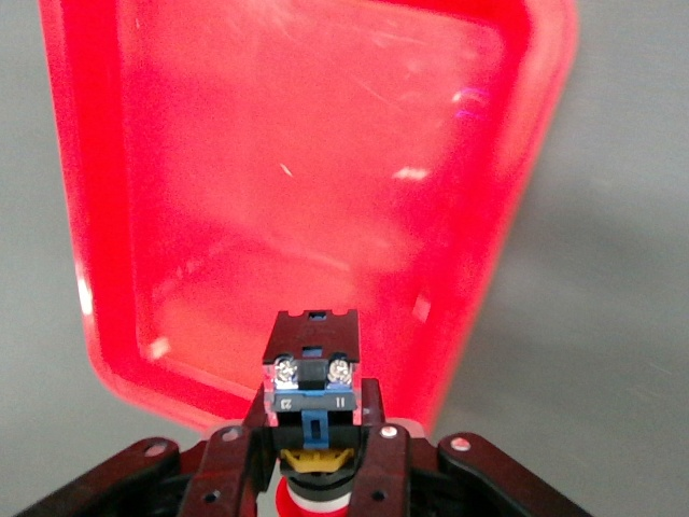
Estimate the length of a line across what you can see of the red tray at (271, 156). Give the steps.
True size ≈ 27.4 cm
Opposite edges: (69, 213), (512, 213)
Size in the image = 512 − 69 = 443 px
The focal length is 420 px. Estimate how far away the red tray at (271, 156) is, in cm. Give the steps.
Distance from the camera = focal length × true size / size in the image = 420 × 27.4 / 443 = 26.0 cm
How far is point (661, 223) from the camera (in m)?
0.205
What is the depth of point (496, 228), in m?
0.226
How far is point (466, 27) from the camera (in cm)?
19.3
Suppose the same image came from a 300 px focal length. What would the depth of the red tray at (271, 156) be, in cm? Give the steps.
Distance from the camera = focal length × true size / size in the image = 300 × 27.4 / 443 = 18.6 cm
